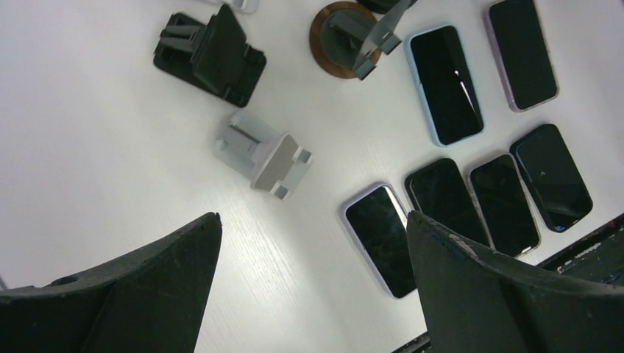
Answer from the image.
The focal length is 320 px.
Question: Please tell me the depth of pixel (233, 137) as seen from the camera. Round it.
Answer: 0.34 meters

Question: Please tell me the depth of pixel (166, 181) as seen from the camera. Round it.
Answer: 0.37 meters

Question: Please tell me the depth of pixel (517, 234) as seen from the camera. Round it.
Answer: 0.44 meters

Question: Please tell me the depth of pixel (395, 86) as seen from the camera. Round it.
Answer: 0.41 meters

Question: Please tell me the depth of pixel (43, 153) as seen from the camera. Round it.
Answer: 0.35 meters

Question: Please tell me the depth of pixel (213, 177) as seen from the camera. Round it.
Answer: 0.38 meters

